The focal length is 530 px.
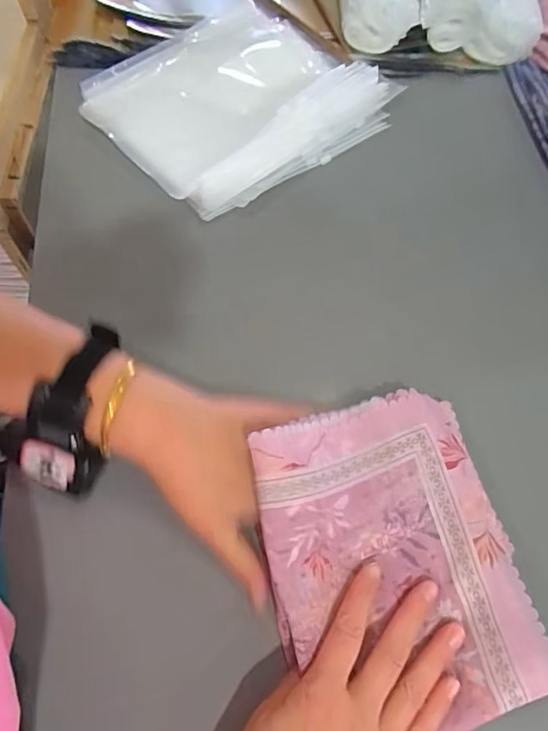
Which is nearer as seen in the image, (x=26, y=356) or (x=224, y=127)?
(x=26, y=356)

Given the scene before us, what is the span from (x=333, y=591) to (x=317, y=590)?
0.038 ft

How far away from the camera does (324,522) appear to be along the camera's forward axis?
344 mm

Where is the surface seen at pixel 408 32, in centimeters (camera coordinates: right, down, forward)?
(15.1, -37.3, 58.0)

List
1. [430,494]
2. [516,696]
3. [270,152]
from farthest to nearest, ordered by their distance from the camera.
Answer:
[270,152] → [430,494] → [516,696]

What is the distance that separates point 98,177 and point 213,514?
0.361 metres

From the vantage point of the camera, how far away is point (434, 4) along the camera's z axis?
0.545 metres

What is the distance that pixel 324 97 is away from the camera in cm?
51.2

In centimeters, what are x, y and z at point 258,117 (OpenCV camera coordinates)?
(-1.5, -25.1, 53.5)

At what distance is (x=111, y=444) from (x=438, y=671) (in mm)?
247

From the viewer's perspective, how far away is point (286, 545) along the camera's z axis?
33.6 centimetres

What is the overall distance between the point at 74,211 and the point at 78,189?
24 mm

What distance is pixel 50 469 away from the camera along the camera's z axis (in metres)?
0.368

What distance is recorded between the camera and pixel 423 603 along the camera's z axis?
0.341 metres

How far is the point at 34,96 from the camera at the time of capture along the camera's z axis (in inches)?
23.03

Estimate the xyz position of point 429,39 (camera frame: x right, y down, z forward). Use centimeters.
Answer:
(17.5, -36.6, 58.0)

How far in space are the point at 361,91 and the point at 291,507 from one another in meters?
0.416

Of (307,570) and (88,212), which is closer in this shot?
(307,570)

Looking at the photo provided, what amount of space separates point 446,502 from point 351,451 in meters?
0.074

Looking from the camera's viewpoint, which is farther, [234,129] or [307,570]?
[234,129]

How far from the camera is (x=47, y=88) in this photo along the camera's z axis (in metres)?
0.596

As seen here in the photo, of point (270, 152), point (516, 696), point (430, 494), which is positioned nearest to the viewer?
point (516, 696)

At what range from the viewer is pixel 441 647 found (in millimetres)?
331
